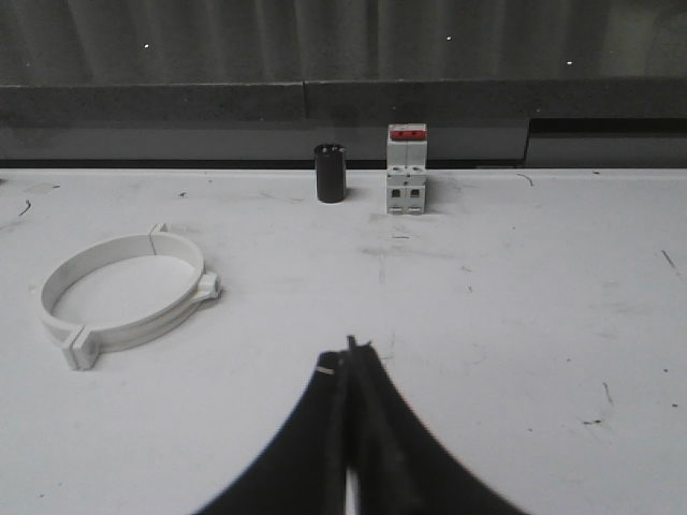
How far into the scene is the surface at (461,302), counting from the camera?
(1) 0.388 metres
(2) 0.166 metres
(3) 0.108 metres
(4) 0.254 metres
(1)
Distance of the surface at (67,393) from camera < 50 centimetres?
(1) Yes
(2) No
(1)
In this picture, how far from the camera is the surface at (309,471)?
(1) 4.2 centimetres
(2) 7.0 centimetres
(2)
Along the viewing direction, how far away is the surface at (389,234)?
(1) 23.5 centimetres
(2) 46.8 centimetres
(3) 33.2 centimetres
(2)
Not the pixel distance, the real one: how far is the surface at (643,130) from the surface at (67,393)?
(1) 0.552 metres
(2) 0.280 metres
(1)
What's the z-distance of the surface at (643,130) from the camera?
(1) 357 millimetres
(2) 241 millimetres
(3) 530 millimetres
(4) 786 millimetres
(3)
